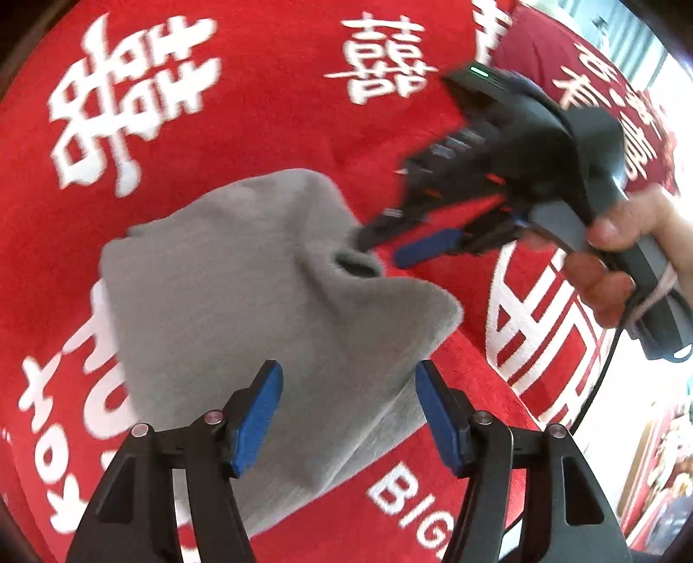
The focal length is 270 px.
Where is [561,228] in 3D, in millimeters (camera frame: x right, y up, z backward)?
(107, 33, -100)

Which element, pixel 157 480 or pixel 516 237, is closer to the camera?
pixel 157 480

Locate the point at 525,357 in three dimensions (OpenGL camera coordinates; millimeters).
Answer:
(208, -75, -256)

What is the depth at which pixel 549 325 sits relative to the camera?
10.16 inches

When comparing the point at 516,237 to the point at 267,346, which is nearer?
the point at 516,237

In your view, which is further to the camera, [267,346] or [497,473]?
[267,346]

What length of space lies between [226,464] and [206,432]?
13mm

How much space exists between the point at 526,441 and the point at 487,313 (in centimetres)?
23.8

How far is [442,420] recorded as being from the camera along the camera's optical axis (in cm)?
7.9

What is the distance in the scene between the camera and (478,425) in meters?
0.068

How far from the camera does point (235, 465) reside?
5.8cm

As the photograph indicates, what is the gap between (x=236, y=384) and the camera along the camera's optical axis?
165mm

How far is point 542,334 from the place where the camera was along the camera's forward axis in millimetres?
257

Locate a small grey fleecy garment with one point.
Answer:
(268, 294)

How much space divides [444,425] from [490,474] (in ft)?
0.095

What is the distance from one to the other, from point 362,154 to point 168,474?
1.240 feet

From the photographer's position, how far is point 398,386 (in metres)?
0.128

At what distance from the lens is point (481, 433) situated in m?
0.065
